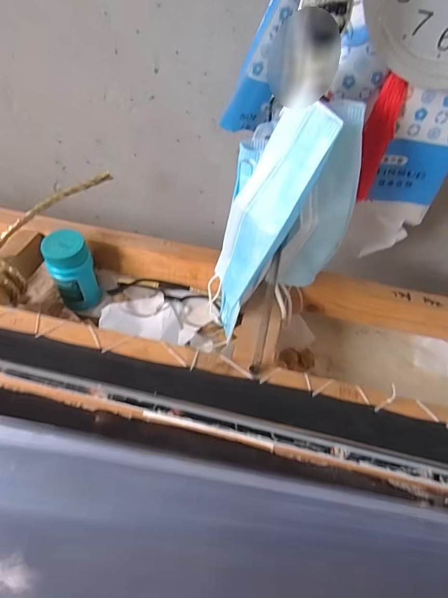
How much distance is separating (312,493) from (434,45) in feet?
1.258

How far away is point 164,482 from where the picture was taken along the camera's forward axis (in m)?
0.380

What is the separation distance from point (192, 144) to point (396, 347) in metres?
0.339

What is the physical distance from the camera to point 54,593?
0.318 meters

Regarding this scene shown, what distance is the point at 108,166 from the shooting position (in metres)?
0.507

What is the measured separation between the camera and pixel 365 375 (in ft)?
1.444

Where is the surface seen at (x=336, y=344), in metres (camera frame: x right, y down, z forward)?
(0.131, 0.053, 0.461)

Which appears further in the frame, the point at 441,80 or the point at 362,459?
the point at 362,459

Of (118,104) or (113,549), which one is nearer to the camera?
(113,549)

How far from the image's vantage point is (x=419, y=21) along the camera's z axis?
28.6 cm

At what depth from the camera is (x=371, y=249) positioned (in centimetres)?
43.0

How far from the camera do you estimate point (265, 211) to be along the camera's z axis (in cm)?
29.1

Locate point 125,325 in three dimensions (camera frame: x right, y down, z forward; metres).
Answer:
(-0.109, 0.029, 0.436)

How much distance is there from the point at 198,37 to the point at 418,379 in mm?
422

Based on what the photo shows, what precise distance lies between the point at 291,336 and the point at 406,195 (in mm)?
186

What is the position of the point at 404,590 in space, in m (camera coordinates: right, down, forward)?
(0.138, 0.223, 0.303)

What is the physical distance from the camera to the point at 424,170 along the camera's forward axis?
36.3cm

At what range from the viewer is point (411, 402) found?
12.82 inches

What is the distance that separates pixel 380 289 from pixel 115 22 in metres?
0.378

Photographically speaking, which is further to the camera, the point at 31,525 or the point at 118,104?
the point at 118,104

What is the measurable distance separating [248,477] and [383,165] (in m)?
0.321

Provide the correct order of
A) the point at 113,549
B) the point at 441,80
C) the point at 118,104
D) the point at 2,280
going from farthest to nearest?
the point at 118,104 → the point at 2,280 → the point at 113,549 → the point at 441,80

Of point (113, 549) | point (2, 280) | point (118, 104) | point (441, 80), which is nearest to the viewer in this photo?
point (441, 80)
